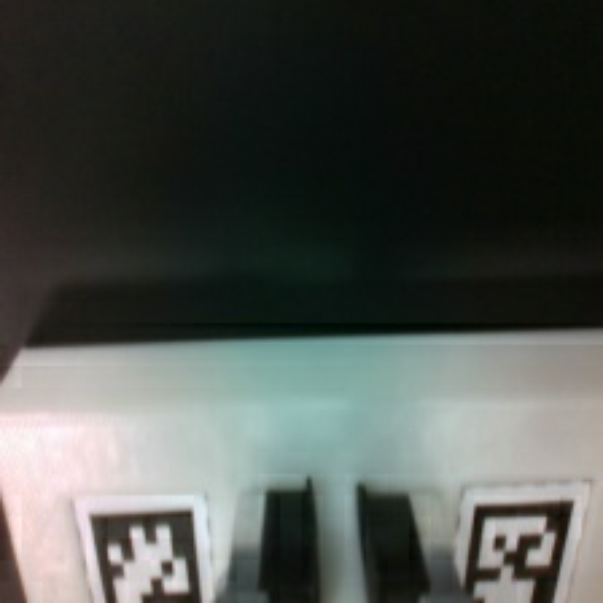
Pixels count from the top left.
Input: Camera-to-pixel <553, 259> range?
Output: 9.5 centimeters
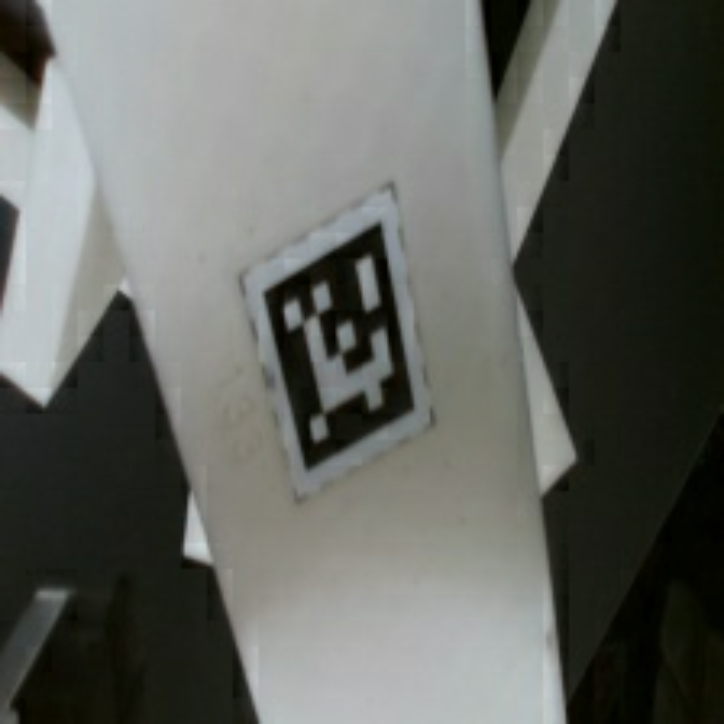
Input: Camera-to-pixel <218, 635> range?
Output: 29.8 centimeters
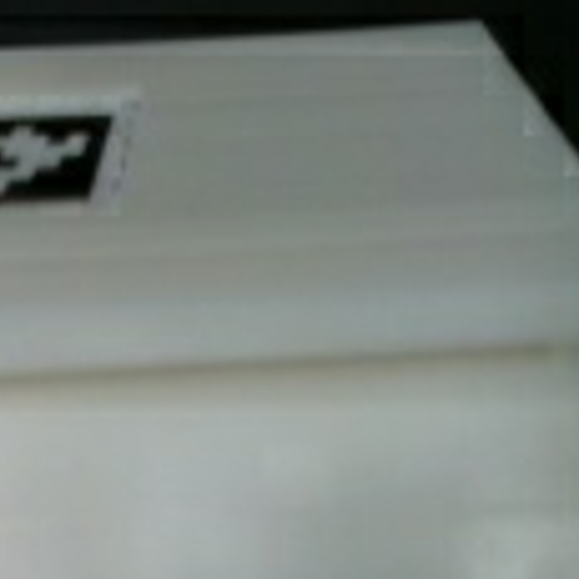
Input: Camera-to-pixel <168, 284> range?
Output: 7.3 centimeters
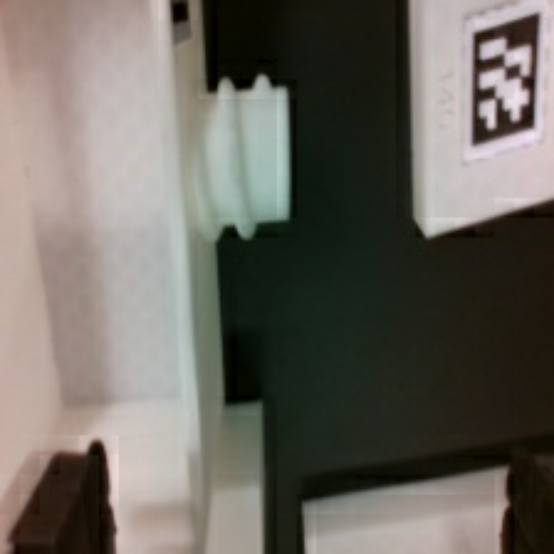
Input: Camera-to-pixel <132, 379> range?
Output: 14.9 centimeters
